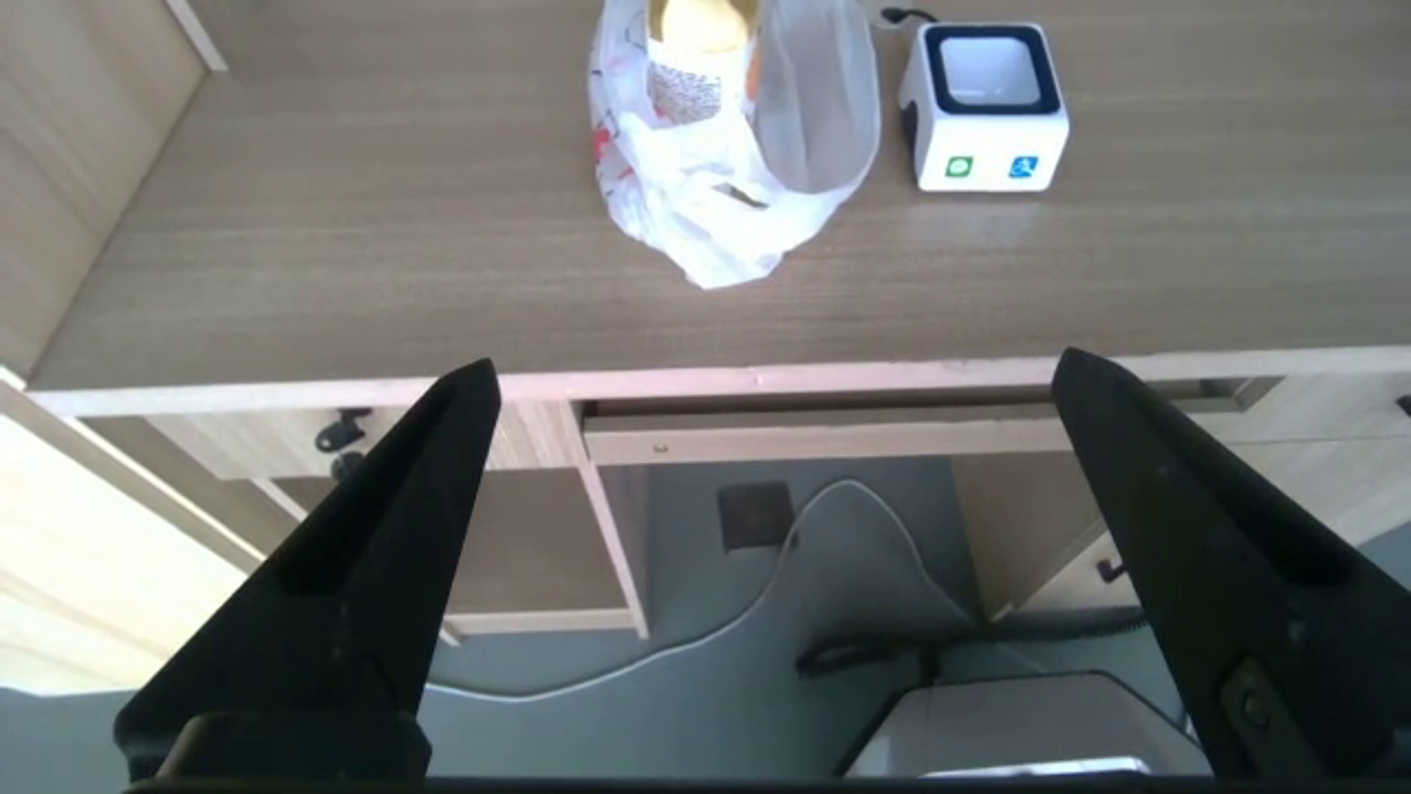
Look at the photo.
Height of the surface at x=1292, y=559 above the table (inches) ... 10.7
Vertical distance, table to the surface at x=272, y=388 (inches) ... 0.0
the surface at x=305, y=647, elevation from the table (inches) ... 10.8
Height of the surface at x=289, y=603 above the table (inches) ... 10.8
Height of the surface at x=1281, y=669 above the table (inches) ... 10.7
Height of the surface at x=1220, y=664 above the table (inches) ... 10.3
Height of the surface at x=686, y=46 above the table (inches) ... 4.8
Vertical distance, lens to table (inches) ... 13.8
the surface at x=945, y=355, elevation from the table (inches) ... 0.0
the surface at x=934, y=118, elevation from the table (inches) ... 2.1
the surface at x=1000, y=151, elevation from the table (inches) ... 1.4
